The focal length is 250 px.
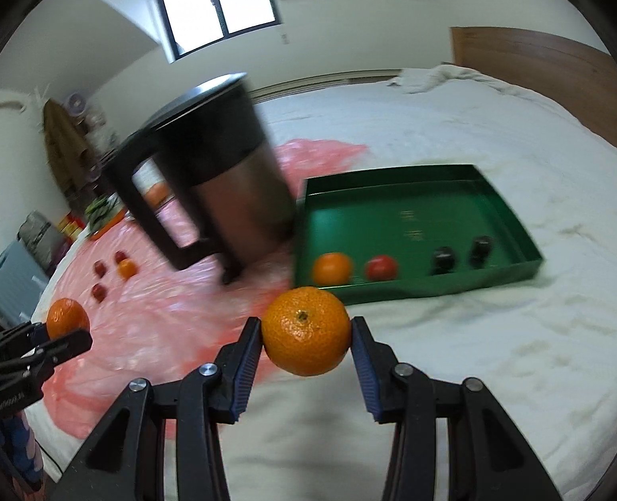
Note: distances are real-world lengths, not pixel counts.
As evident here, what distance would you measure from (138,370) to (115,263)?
0.286 m

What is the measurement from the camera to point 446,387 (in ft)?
0.222

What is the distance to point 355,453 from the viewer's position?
0.122 m

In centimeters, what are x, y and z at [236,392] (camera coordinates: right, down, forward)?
(-2.4, 4.6, 6.8)

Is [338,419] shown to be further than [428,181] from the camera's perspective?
No

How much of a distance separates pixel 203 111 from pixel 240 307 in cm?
20.2

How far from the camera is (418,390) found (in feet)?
0.204

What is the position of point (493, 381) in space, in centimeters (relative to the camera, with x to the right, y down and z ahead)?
(15.0, 10.3, 13.5)

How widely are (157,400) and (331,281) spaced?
19.5 centimetres

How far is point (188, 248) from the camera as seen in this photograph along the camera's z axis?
0.238 meters

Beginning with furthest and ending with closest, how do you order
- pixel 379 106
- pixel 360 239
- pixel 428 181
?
pixel 379 106
pixel 428 181
pixel 360 239

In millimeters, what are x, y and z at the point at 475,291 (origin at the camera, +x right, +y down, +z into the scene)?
(177, 42, 214)

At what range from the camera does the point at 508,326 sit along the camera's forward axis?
16.7 cm

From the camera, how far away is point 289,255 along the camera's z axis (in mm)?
302

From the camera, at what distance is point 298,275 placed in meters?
0.269

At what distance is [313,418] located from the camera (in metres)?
0.149

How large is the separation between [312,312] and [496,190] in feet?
1.137

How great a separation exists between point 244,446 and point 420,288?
0.209 meters

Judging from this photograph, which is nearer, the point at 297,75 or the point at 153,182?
the point at 153,182

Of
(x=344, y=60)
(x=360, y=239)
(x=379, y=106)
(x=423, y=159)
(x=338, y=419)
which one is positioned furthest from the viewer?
(x=344, y=60)

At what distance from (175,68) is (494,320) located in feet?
7.633

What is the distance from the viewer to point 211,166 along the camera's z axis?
0.688 feet
